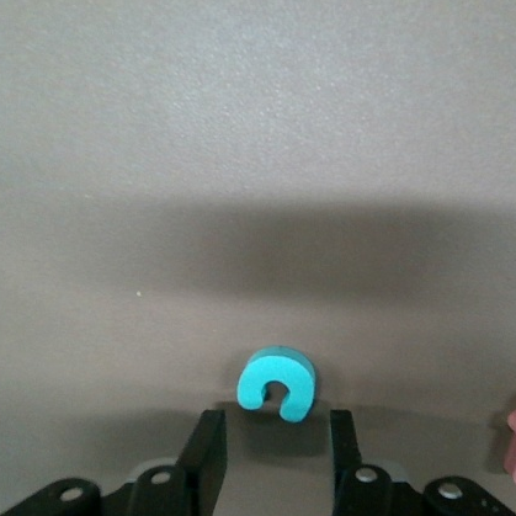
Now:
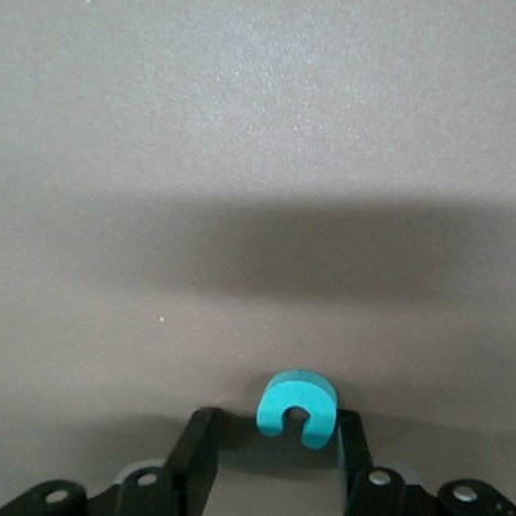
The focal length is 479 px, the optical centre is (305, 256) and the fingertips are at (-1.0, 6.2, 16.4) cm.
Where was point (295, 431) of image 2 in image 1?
[275, 405]
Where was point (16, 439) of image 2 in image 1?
[21, 432]
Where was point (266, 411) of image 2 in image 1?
[246, 385]
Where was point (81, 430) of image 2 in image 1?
[84, 423]
